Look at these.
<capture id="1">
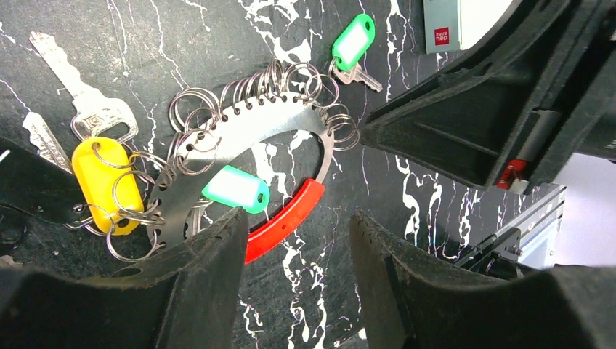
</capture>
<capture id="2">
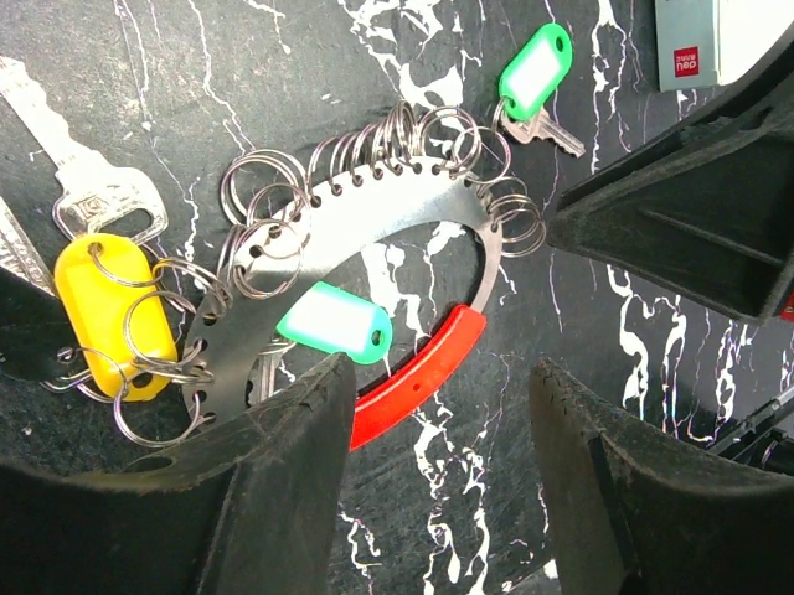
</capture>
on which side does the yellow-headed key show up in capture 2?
Left
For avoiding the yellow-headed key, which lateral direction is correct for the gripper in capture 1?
Right
